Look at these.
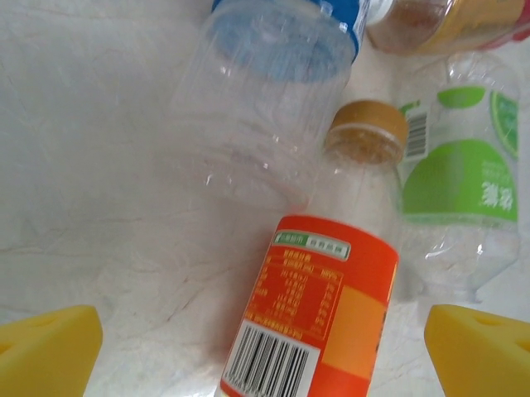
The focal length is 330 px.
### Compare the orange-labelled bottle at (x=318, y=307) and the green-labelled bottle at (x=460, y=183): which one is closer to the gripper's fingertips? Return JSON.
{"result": "orange-labelled bottle"}

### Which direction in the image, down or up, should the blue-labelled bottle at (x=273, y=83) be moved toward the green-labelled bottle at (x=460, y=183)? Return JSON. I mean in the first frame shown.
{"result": "down"}

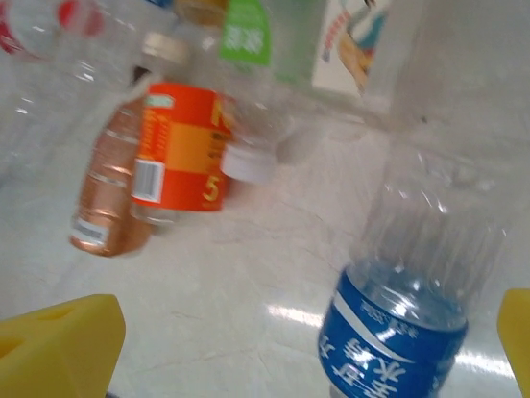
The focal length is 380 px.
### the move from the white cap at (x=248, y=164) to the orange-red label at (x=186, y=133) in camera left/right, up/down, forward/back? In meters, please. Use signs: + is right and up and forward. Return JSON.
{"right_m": -0.038, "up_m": 0.019, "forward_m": 0.006}

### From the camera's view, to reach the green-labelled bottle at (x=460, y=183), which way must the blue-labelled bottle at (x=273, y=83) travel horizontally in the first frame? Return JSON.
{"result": "right"}

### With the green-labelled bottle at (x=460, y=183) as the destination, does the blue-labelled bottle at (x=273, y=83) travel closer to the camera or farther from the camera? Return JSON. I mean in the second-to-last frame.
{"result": "farther"}

